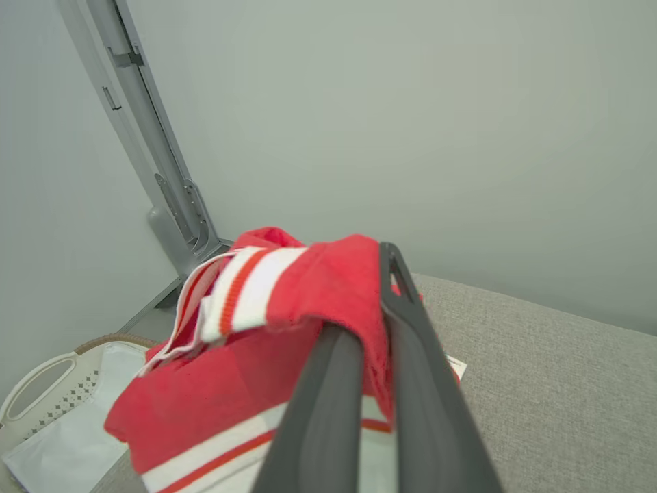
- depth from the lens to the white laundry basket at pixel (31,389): 52.6 cm
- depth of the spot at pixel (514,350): 23.3 cm
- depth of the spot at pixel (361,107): 48.7 cm
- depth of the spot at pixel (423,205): 53.4 cm
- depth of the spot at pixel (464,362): 23.0 cm
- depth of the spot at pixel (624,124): 33.8 cm
